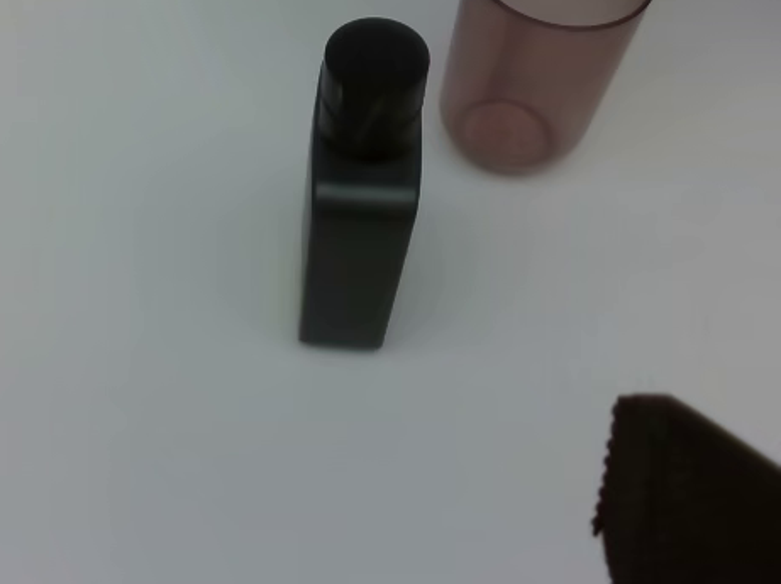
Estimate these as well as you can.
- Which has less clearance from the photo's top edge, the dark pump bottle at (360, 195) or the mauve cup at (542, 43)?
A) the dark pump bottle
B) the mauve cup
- B
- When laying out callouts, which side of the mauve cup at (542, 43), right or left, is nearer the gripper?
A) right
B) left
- B
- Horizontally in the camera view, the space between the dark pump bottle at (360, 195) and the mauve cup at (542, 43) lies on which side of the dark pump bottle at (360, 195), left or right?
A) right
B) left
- A
